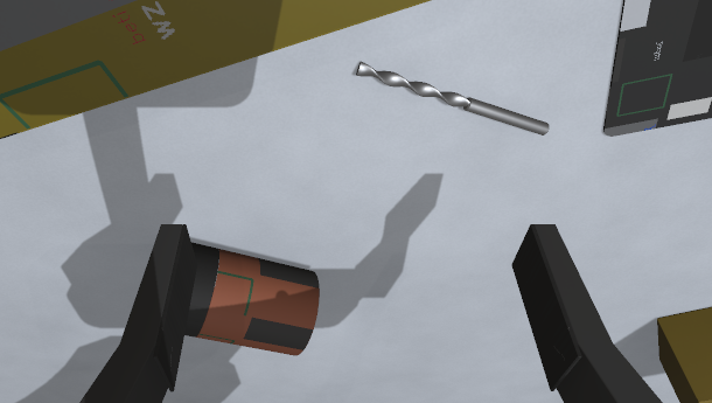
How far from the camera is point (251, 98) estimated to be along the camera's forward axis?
149 mm

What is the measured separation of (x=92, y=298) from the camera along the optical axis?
224mm

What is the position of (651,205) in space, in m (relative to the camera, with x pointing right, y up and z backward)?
(0.105, -0.001, -0.195)

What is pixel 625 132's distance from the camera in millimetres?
167

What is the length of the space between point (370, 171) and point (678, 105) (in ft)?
0.304

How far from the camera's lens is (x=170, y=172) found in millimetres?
170

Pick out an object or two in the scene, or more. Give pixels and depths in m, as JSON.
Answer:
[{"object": "battery", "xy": [252, 301], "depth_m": 0.184}]

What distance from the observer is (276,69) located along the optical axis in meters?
0.142

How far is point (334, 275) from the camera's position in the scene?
0.720ft

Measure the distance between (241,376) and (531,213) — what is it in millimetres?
183

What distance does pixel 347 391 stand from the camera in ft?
1.017

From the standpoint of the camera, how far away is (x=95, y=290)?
8.65 inches

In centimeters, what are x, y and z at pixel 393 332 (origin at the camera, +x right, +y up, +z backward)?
(1.7, -6.3, -25.8)
